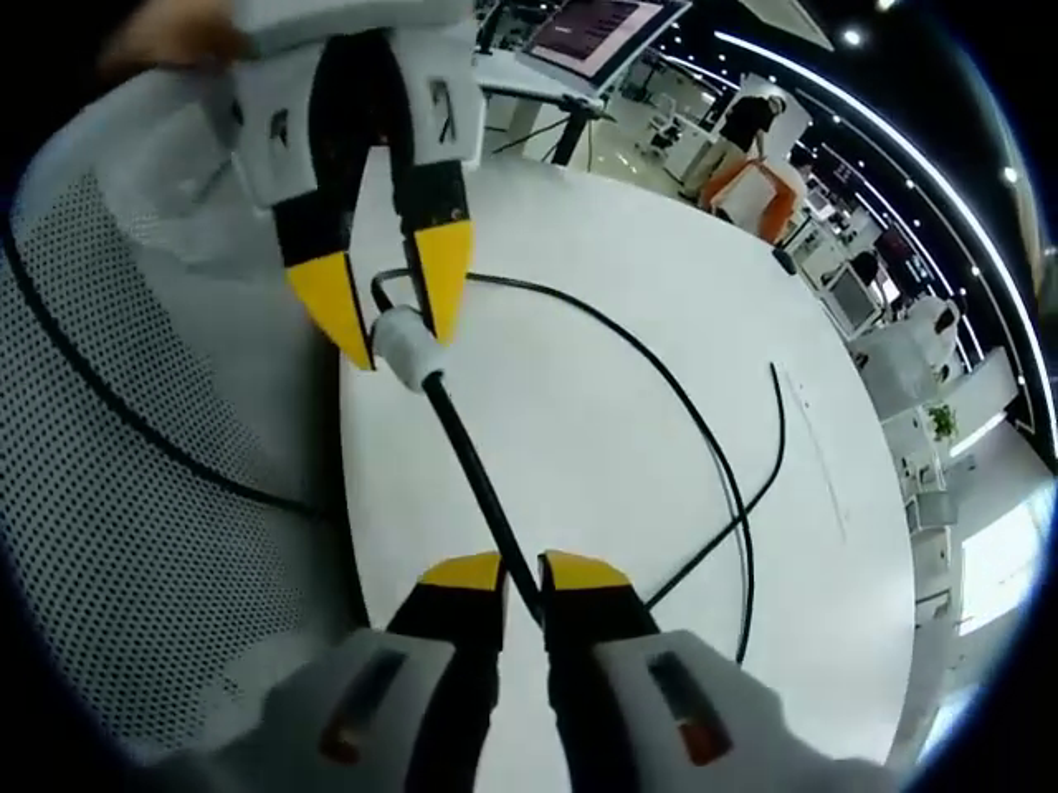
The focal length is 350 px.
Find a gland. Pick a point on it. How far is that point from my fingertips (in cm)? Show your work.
Where the fingertips would meet: pixel (540, 558), depth ≈ 12.5 cm
Gland: pixel (404, 342), depth ≈ 11.2 cm
Ahead = object depth - fingertip depth = 11.2 - 12.5 = -1.3 cm
Right of the fingertips ≈ -4.7 cm
Down from the fingertips ≈ -8.1 cm
Distance = √(ahead² + right² + down²) = √((-1.3)² + (-4.7)² + (-8.1)²) = 9.5 cm
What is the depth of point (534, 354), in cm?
28.0
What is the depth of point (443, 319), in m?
0.122
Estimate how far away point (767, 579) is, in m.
0.249
